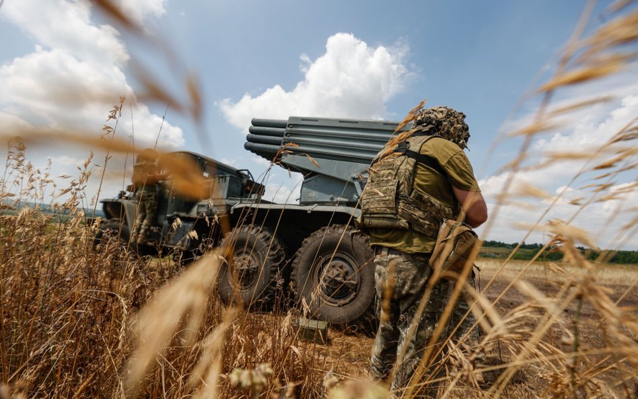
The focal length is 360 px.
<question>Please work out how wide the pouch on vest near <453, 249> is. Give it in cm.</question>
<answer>19.2 cm</answer>
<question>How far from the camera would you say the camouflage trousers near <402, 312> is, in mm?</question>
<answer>2122 mm</answer>
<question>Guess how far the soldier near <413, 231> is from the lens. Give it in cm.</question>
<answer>219.0 cm</answer>
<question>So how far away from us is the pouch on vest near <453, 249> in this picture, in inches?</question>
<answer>76.9 in</answer>
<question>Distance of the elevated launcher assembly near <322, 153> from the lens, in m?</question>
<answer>4.658 m</answer>
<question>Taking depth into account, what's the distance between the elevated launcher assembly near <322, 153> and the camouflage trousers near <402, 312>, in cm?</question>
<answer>287.6 cm</answer>
